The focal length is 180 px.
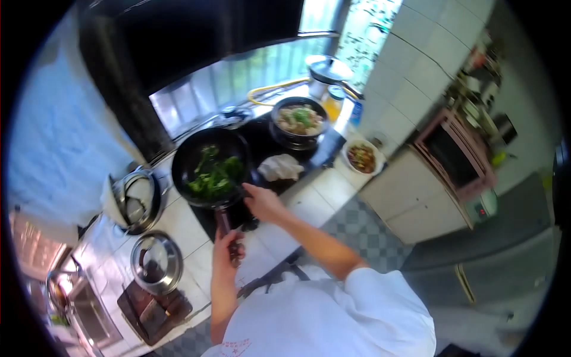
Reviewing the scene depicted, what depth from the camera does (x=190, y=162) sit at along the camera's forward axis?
57.0cm

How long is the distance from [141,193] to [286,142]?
2.007 feet

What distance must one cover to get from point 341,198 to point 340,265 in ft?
1.30

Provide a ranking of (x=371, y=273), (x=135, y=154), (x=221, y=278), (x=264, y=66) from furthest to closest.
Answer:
(x=264, y=66) > (x=135, y=154) > (x=221, y=278) > (x=371, y=273)

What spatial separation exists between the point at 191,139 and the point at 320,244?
1.730 feet

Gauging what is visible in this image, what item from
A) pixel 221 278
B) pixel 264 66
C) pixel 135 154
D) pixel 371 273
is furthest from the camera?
pixel 264 66

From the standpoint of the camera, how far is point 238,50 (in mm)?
627

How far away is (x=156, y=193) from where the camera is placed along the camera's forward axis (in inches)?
21.93

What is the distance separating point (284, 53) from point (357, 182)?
811 millimetres

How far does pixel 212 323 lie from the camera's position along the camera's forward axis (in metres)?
0.30

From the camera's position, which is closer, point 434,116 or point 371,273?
point 371,273

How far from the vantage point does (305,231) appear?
1.217ft

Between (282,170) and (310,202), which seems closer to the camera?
(282,170)

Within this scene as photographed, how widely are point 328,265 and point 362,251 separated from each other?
117.5 centimetres

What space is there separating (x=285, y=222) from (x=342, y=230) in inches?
45.94

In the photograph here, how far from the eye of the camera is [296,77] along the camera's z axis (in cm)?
105.9

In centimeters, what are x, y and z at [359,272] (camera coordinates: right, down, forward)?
(13.9, 17.4, 31.0)

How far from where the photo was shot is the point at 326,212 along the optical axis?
2.352 ft

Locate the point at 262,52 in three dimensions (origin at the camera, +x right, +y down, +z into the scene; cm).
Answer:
(-13.4, -68.2, 76.9)

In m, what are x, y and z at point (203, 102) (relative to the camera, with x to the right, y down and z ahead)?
(-0.415, -0.396, 0.763)

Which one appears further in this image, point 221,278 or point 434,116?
point 434,116

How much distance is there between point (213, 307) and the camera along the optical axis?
0.32 metres

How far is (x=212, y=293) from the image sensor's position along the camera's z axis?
1.080 ft
